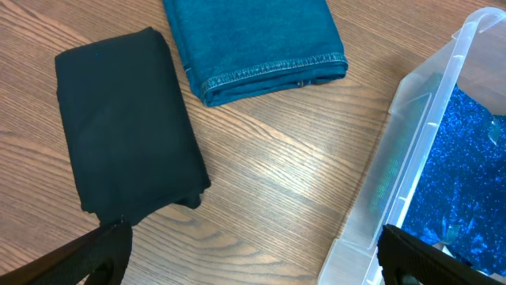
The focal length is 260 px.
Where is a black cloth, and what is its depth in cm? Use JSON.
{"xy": [137, 161], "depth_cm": 30.6}
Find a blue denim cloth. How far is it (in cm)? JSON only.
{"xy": [261, 47], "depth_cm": 32.4}
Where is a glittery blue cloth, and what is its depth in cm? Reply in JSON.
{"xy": [455, 216], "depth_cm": 36.1}
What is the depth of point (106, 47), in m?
0.32
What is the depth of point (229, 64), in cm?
31.8
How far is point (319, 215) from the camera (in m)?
0.36
